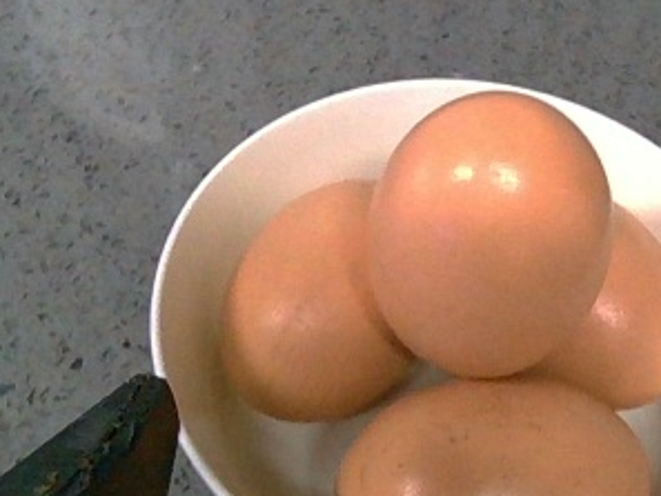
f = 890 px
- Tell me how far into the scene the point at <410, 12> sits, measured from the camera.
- 29.1 cm
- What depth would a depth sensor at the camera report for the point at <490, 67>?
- 27.4 cm
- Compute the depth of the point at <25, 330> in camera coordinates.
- 21.0 cm
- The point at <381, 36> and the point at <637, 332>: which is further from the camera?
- The point at <381, 36>
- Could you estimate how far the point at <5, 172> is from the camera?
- 24.1 cm
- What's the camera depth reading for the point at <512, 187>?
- 13.1 cm
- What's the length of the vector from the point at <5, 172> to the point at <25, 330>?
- 5.2 cm
